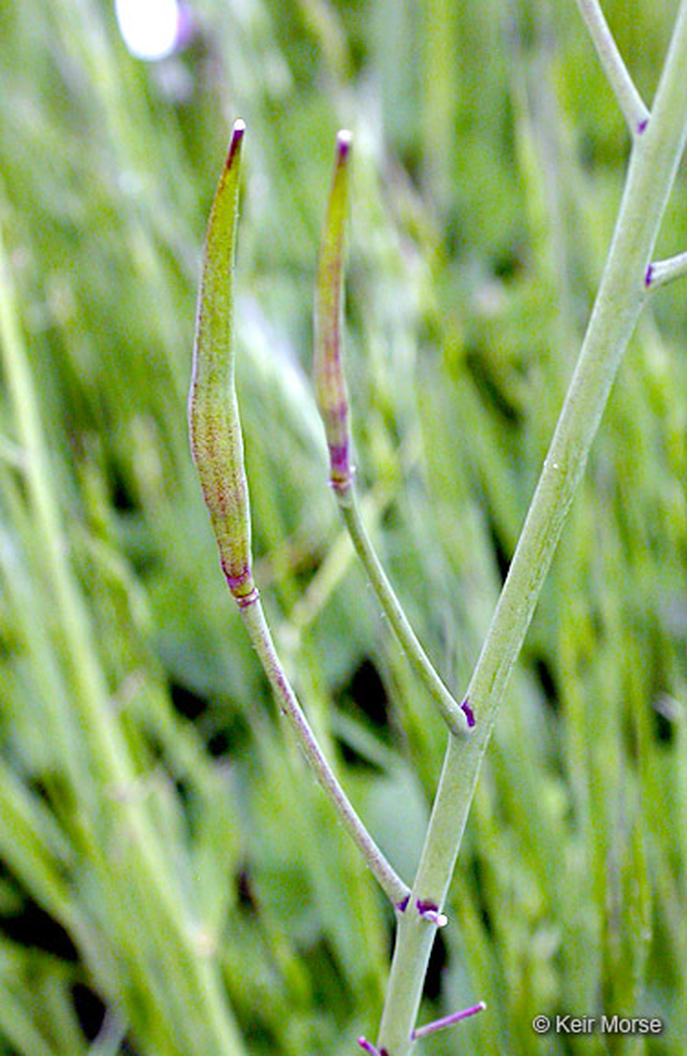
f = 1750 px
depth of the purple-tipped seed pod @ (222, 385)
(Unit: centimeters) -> about 11.3 cm
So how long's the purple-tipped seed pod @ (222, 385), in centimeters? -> about 3.1 cm
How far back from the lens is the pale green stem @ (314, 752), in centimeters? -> about 12.2 cm
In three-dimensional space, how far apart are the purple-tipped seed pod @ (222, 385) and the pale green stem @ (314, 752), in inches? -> about 1.1 in
